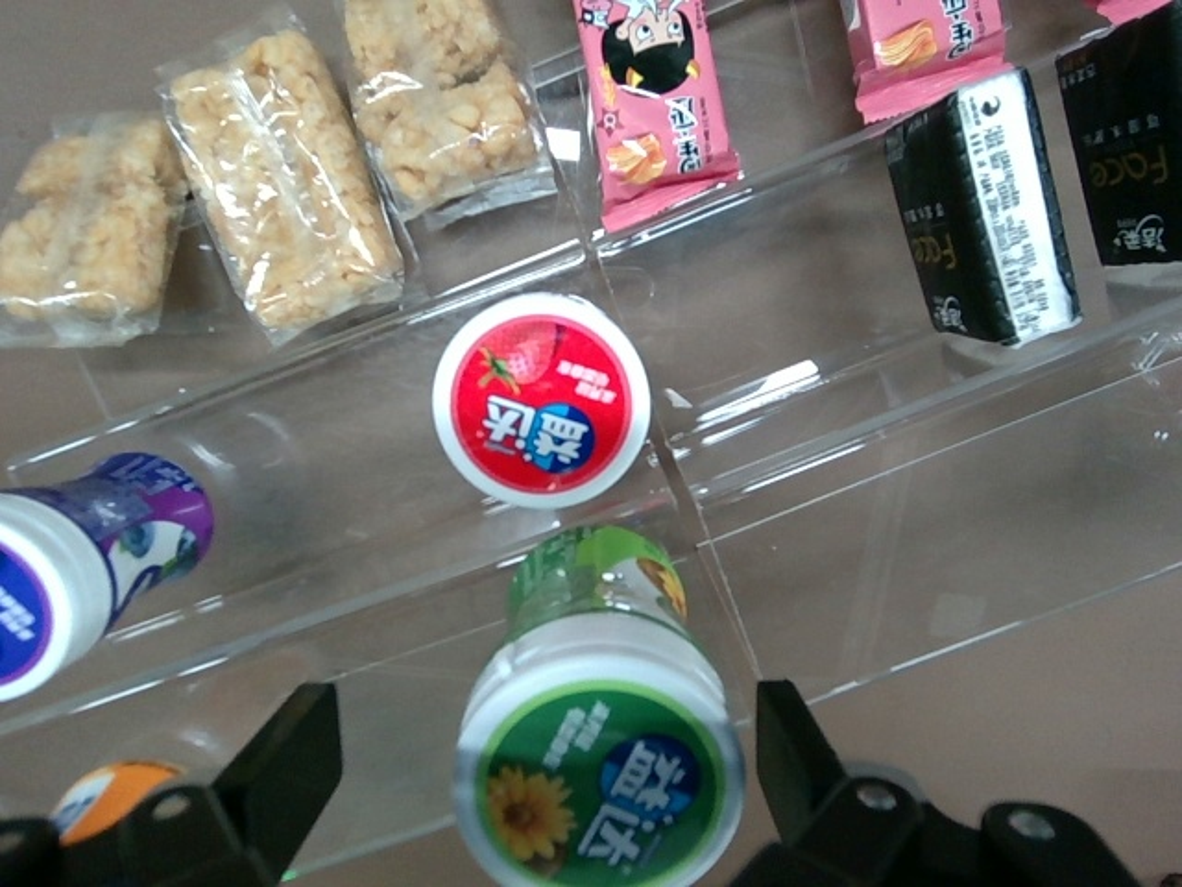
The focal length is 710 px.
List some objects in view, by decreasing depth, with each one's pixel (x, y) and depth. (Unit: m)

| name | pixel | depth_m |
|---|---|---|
| clear plastic tray | [848, 492] | 0.360 |
| wrapped rice cracker | [274, 161] | 0.284 |
| wrapped rice cracker | [444, 111] | 0.279 |
| wrapped rice cracker | [89, 235] | 0.279 |
| pink snack package | [662, 139] | 0.268 |
| pink snack package | [907, 56] | 0.264 |
| black snack package | [1120, 89] | 0.213 |
| black snack package | [977, 200] | 0.199 |
| purple bottle white cap | [54, 583] | 0.186 |
| green bottle white cap | [597, 749] | 0.127 |

